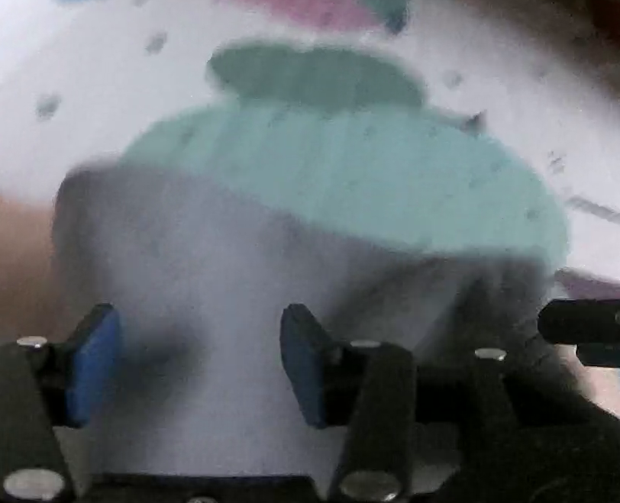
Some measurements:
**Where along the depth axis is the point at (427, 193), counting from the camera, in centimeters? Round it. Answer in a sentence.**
The distance from the camera to the point at (427, 193) is 43 cm.

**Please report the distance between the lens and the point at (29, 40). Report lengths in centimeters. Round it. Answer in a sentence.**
From the lens, the point at (29, 40) is about 45 cm away.

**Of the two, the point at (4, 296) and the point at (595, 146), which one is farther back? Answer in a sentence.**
Of the point at (4, 296) and the point at (595, 146), the one sitting further away is the point at (595, 146).

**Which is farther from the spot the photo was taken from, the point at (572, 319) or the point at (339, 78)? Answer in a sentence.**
Between the point at (572, 319) and the point at (339, 78), the more distant from the lens is the point at (339, 78).

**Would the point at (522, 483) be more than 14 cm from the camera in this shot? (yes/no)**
no

